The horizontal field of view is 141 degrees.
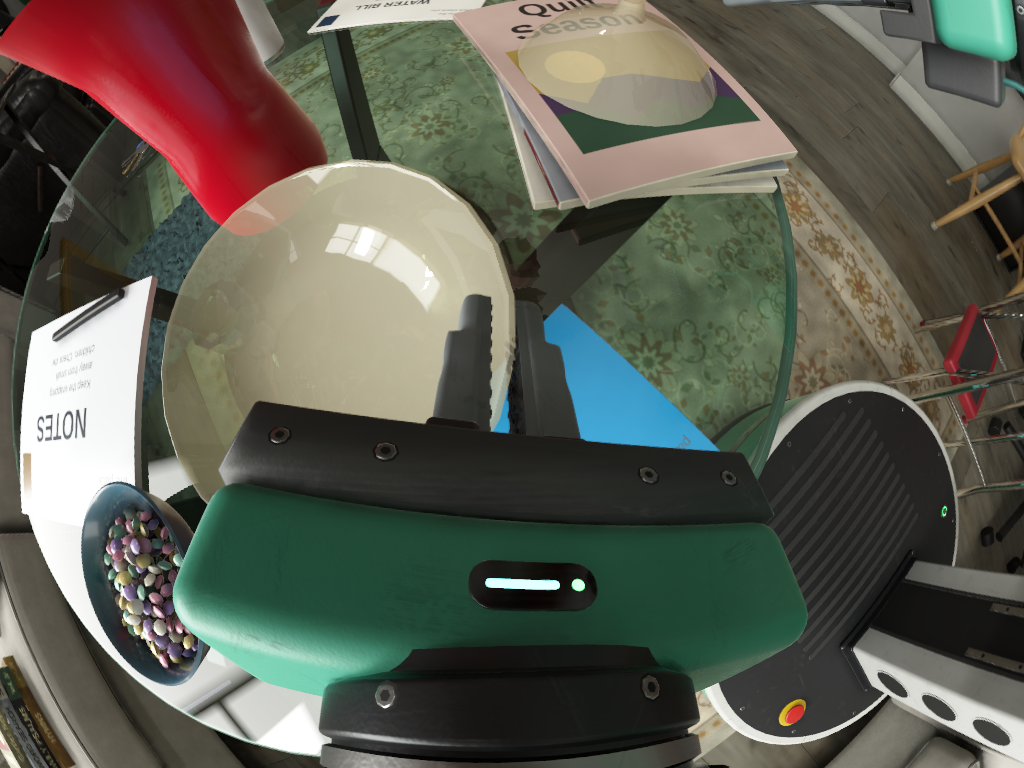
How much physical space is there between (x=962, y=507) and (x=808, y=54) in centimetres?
169.5

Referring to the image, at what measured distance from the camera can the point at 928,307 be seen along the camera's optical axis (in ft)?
2.48

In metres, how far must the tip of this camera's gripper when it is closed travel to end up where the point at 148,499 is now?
0.23

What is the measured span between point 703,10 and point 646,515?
1.86 m

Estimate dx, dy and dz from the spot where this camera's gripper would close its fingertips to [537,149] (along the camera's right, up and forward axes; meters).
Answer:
(0.022, 0.126, 0.077)

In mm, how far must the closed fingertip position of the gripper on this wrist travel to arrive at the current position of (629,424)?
100

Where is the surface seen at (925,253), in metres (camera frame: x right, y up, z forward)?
(1.294, 0.408, 0.791)

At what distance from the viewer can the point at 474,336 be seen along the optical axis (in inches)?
5.08

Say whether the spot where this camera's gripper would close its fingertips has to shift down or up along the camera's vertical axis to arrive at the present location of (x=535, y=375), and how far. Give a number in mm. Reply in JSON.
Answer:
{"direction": "down", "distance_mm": 23}

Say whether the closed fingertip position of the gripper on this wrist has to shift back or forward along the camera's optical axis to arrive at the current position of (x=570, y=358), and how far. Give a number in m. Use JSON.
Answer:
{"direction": "forward", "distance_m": 0.064}

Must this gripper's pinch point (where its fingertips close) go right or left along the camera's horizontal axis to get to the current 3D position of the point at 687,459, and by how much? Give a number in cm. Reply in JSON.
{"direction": "right", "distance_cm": 4.3}

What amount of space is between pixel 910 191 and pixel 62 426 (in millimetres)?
2012

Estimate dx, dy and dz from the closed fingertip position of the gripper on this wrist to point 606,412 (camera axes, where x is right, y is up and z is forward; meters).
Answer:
(0.056, -0.041, 0.057)

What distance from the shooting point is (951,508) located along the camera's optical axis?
1.322 feet

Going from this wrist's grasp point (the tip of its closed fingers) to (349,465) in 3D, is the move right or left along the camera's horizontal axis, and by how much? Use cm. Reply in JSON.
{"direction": "left", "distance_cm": 2.3}

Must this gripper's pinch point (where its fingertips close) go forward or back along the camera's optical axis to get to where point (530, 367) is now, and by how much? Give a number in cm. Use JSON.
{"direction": "back", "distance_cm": 4.0}

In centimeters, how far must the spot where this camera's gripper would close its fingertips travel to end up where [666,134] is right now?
19.1

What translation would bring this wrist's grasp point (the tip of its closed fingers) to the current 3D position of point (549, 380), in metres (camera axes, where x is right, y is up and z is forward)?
(0.016, -0.024, -0.044)

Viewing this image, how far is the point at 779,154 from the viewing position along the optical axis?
229mm

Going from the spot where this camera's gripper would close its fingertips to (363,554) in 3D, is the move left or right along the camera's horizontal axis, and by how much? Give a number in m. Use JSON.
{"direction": "left", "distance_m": 0.016}
